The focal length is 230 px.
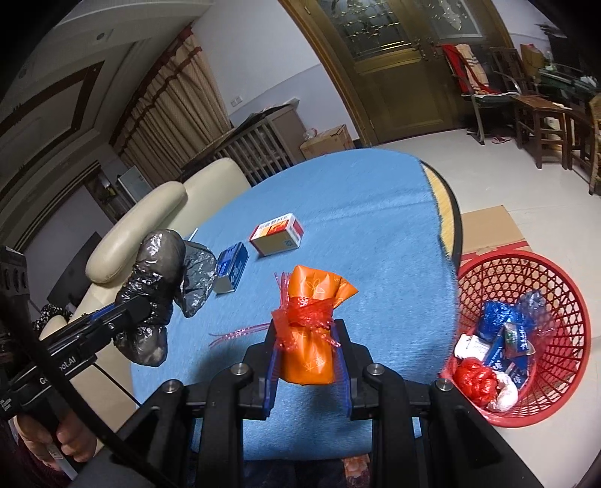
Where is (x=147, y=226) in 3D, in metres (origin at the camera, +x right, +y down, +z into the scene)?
(-0.548, -0.131, 0.668)

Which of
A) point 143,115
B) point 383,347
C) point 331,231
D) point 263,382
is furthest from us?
point 143,115

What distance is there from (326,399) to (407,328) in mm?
105

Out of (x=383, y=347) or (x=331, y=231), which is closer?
(x=383, y=347)

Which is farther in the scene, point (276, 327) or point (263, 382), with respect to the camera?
point (276, 327)

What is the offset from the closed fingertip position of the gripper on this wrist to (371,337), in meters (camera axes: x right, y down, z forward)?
(0.067, 0.038, 0.090)

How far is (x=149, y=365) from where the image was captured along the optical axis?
5.53 inches

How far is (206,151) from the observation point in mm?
2134

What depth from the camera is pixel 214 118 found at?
2506 mm

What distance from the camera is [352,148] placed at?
227.9 centimetres

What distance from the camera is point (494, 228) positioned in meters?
0.404

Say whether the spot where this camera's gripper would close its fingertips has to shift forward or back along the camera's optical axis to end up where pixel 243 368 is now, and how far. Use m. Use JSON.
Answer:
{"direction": "back", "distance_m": 0.056}

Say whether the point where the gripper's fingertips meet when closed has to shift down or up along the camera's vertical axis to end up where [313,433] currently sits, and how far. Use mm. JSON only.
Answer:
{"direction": "down", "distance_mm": 122}

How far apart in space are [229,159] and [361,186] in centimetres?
87.2

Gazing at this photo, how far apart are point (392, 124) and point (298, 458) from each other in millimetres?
2785

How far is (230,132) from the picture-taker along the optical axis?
200.2 centimetres

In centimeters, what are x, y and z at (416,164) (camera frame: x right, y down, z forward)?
(23.8, -21.0, 41.8)

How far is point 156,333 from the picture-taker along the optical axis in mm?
149

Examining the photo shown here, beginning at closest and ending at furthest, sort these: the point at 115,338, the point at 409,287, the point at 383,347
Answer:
the point at 115,338, the point at 383,347, the point at 409,287

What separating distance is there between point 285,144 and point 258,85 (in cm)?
101.9

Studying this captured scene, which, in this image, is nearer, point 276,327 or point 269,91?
point 276,327

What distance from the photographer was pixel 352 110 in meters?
2.069

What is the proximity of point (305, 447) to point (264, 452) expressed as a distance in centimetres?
4.6

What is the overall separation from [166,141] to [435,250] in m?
4.082

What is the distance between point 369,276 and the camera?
278 millimetres

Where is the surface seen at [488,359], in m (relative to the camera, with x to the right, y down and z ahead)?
(0.275, 0.144, 0.240)

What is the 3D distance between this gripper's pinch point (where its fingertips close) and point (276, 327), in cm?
2.5
